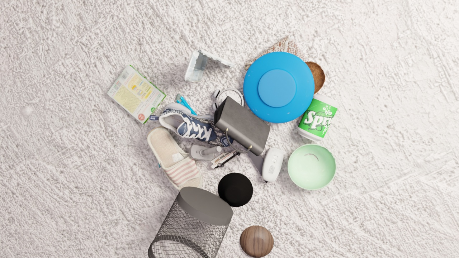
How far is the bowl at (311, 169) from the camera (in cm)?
106.5
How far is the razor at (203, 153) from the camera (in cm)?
107.3
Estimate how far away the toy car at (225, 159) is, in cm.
112.3
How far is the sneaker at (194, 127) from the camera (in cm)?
106.1
